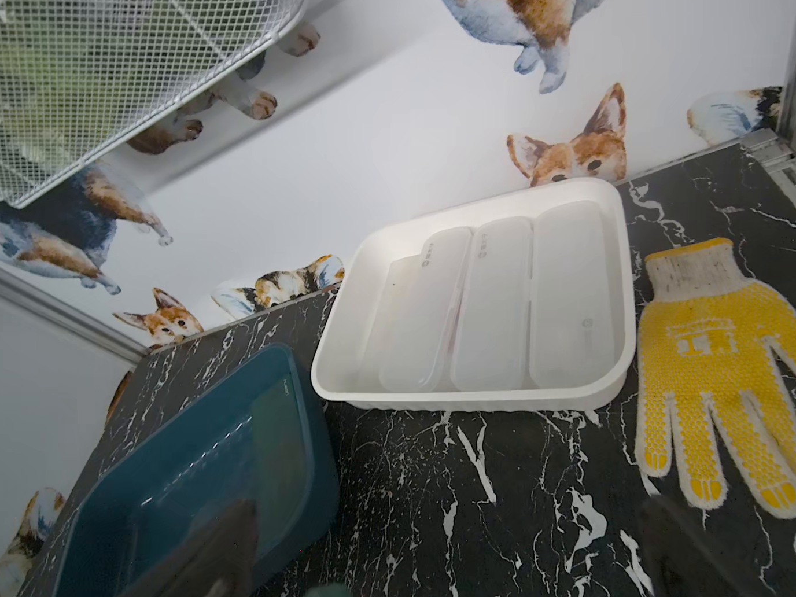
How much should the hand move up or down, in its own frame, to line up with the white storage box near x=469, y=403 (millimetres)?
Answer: down 156 mm
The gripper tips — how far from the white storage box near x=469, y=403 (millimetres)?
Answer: 267 mm
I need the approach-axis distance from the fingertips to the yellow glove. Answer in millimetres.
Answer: 213 mm
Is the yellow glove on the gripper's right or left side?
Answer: right
